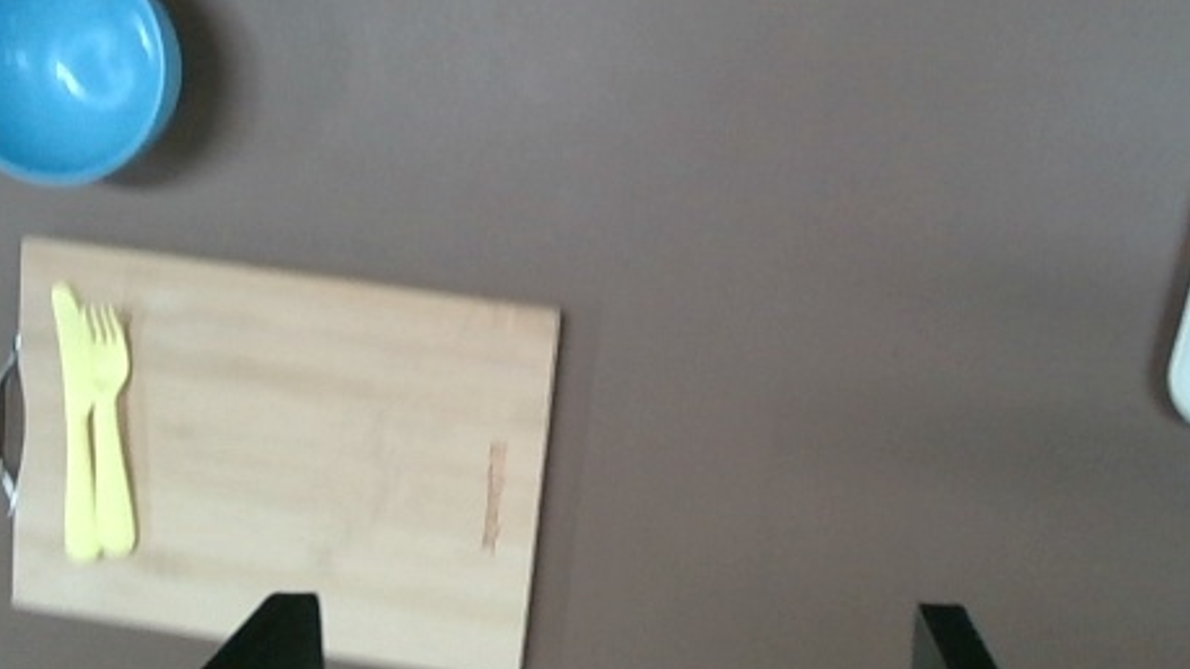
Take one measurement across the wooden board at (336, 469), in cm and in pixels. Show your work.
Real span ≈ 32.7 cm
Endpoints: (23, 427), (537, 497)
Span in the image = sqrt((537 - 23)^2 + (497 - 427)^2) = 519 px
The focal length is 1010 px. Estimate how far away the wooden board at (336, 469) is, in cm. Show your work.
Distance from the camera = focal length * real span / span in the image = 1010 * 32.7 / 519 = 63.6 cm
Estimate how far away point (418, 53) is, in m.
0.589
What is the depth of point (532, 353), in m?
0.597
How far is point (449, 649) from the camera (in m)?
0.627
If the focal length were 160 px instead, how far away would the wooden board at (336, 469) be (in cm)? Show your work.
Distance from the camera = focal length * real span / span in the image = 160 * 32.7 / 519 = 10.1 cm
